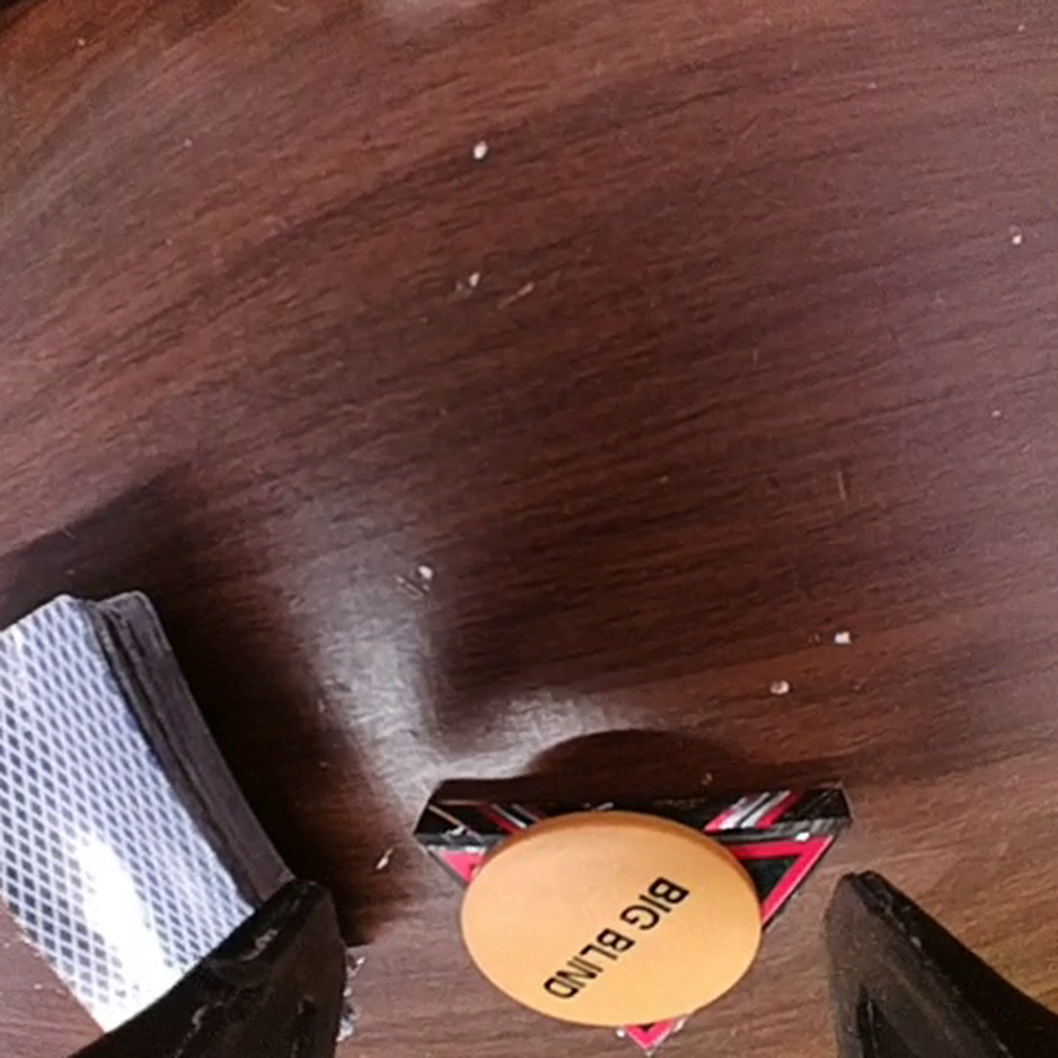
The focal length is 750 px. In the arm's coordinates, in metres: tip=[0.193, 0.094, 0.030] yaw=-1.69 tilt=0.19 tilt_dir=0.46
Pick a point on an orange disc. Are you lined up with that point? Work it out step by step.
Orange disc: at (600, 915)
Where the gripper would land: (589, 876)
Offset right in the image: about 0.002 m
Offset up in the image: about -0.008 m
Image right, in the arm's axes = (cos(yaw), sin(yaw)) = (cos(-1.69), sin(-1.69)) = (-0.119, -0.993)
Image up, in the arm's axes = (-sin(yaw), cos(yaw)) = (0.993, -0.119)
Move = offset right * image right + offset up * image up = 0.002 * (-0.119, -0.993) + (-0.008) * (0.993, -0.119) = (-0.008, -0.001) m
New position = tip + move = (0.193, 0.094) + (-0.008, -0.001) = (0.185, 0.093) m
Length of the move = sqrt((-0.008)^2 + (-0.001)^2) = 0.008 m
Lined up (within 0.02 m)? 0.008 < 0.02, so yes
